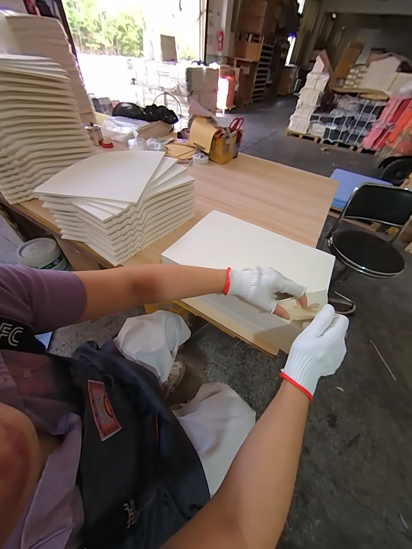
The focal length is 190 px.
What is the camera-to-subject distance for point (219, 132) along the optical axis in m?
1.155

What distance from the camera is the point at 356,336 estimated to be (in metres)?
1.719

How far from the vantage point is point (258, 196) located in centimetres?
100.1

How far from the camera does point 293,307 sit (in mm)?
390

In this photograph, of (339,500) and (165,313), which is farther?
(339,500)

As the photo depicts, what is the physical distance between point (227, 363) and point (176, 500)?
98.3cm

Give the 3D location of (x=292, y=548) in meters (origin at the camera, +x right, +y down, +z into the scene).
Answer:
(0.461, 1.451, 1.008)

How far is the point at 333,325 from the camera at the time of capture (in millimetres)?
329

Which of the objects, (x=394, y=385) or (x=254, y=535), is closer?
(x=254, y=535)

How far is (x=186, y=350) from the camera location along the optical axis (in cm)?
133.4

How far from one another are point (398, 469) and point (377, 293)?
151.3cm

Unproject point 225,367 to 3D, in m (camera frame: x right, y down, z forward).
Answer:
(0.134, 0.642, 1.317)

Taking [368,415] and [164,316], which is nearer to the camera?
[164,316]

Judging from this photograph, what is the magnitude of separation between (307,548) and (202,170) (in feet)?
7.043

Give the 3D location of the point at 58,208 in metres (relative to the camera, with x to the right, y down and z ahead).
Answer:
(-0.409, -0.183, 0.529)

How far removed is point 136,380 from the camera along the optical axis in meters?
0.472

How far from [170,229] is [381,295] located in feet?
8.285

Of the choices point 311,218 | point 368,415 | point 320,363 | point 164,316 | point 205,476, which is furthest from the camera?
point 368,415

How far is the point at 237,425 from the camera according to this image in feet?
1.569

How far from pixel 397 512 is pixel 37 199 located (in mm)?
2576

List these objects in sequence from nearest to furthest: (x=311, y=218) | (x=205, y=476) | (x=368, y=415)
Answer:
(x=205, y=476)
(x=311, y=218)
(x=368, y=415)

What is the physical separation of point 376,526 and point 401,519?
14.6cm

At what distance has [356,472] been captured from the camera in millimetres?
1223
